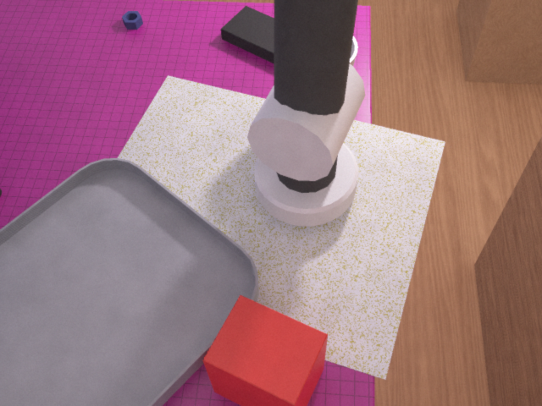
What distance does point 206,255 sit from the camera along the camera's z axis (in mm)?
690

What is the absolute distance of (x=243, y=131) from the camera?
2.603 ft

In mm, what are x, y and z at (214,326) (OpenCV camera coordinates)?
(-59, 129, 643)

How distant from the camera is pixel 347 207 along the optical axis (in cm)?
71.6

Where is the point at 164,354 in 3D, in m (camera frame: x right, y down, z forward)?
(-0.109, 0.156, 0.627)

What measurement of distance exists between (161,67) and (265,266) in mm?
353

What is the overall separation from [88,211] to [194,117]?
0.615 feet

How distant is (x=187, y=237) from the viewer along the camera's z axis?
27.71 inches

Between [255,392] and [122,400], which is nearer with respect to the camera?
[255,392]

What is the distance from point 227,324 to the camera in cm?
54.5

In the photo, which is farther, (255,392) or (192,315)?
(192,315)

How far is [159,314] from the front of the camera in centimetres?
65.2

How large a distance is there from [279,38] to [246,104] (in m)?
0.296

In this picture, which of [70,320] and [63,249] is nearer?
[70,320]

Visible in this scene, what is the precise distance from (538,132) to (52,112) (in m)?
1.476

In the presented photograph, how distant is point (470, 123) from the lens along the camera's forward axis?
1.843 m

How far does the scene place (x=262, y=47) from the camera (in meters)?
0.850
